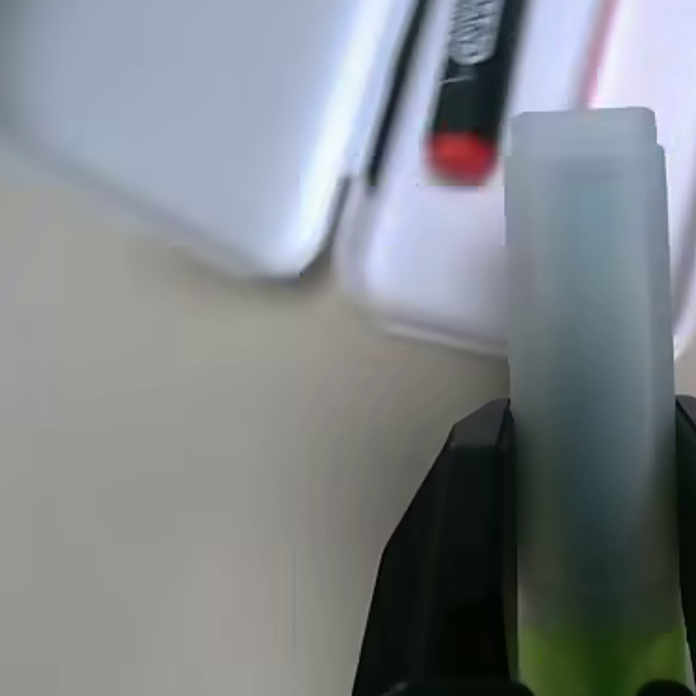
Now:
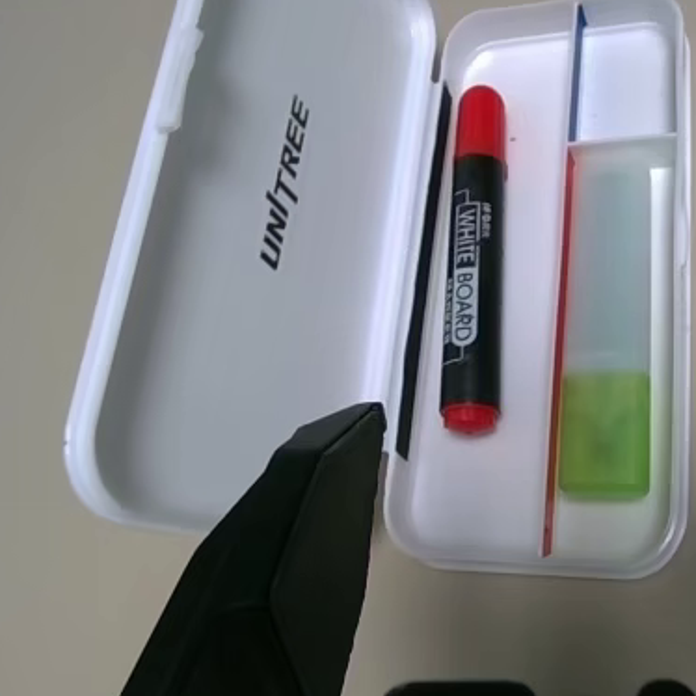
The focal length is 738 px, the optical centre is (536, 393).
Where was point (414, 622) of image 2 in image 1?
[352, 387]
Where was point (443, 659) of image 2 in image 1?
[380, 434]
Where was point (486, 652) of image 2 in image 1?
[431, 435]
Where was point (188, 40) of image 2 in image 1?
out of view
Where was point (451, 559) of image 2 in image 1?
[408, 323]
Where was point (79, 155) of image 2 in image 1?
out of view
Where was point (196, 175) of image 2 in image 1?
out of view
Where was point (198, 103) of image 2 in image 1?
out of view
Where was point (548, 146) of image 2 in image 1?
out of view
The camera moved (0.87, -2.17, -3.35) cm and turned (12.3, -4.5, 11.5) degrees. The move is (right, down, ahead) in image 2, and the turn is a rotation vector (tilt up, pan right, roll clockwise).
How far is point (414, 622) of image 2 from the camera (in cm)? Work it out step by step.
Same point in image 1: (352, 387)
Lens distortion: small
Without the rotation = (352, 387) rotated by (-12.3, 4.5, -11.5) degrees = (427, 577)
Shift in y = 577 - 622 = -45 px
Pixels from centre = 577 - 393 = 184 px
Depth = (focal length * move down - pixels from centre * move ahead) / shift = (738 * (-2.17) - 184 * (-3.35)) / (-45) = (-1601.46 - (-616.4)) / (-45) = -985.06 / (-45) = 21.9 cm
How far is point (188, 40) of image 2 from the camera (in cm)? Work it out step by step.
Same point in image 1: out of view, so can't triangulate
Depth ~ 16.9 cm
